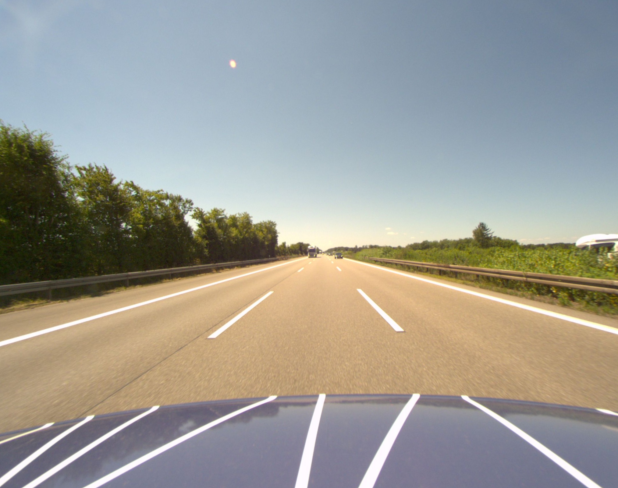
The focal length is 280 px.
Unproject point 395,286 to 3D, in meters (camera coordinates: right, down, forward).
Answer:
(4.03, 1.96, 12.57)

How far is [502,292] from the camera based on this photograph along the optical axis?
9600 millimetres

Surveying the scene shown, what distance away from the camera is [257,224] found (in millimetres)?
52574

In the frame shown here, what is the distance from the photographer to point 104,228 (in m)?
17.0

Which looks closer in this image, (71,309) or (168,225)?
(71,309)

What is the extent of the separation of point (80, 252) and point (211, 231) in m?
17.0

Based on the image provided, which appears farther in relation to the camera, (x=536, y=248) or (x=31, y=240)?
(x=536, y=248)

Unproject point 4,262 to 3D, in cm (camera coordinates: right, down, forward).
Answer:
(-1173, 73, 1133)

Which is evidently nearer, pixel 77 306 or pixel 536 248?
pixel 77 306

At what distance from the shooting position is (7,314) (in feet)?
29.3

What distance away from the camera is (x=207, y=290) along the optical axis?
44.2ft

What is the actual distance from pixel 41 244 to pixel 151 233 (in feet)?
25.4

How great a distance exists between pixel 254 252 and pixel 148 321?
43.1 meters

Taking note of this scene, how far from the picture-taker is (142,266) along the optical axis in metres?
19.6

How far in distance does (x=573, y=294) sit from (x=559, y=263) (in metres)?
2.74

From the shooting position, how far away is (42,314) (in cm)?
900

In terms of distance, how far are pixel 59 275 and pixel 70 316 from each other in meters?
7.05

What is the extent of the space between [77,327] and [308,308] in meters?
5.93

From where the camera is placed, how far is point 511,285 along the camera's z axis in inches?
375

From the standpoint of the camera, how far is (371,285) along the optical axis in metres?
13.1

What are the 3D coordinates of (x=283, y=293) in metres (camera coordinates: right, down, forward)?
(-1.03, 2.06, 11.48)

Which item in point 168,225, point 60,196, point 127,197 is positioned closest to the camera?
point 60,196

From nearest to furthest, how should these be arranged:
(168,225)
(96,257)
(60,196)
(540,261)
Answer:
(540,261) < (60,196) < (96,257) < (168,225)
